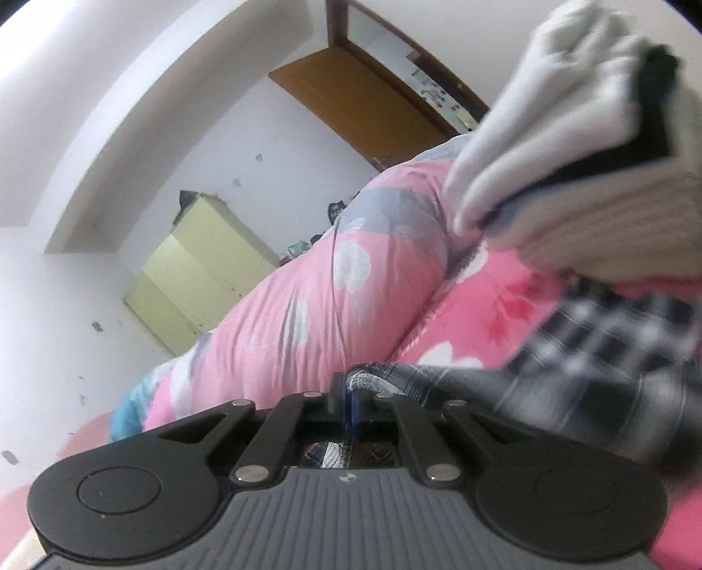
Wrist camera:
point (558, 390) to point (339, 166) dist (feet) ... 7.6
Distance (the shirt at pixel (570, 373), point (478, 514)) (feet) ... 1.0
the shirt at pixel (570, 373) distance from lens (feet) ... 0.9
nearer to lens (point (261, 121) / point (478, 514)) ... point (478, 514)
direct distance point (130, 278)–point (261, 121) (feet) ... 5.6
